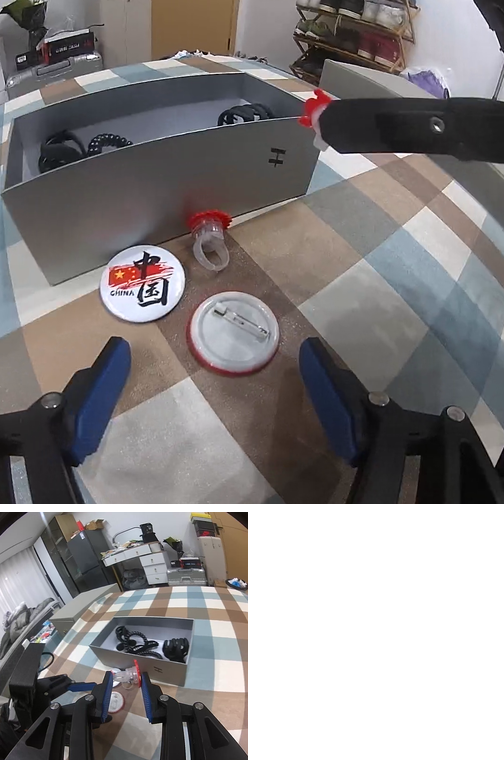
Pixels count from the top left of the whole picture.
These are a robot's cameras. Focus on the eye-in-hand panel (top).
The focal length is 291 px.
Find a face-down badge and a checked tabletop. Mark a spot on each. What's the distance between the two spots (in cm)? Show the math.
Face-down badge: pixel (233, 332), depth ≈ 12.8 cm
Checked tabletop: pixel (426, 250), depth ≈ 18.0 cm
Offset across the image ≈ 16.0 cm
Depth offset = 18.0 - 12.8 = 5.2 cm
Distance = sqrt(offset across the image^2 + depth offset^2) = sqrt(16.0^2 + 5.2^2) = 16.8 cm
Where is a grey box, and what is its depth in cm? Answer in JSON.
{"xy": [167, 193], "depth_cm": 13.6}
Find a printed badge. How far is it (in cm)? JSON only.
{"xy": [143, 284], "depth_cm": 13.6}
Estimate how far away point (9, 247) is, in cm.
15.1
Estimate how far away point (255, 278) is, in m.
0.151
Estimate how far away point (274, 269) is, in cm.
15.6
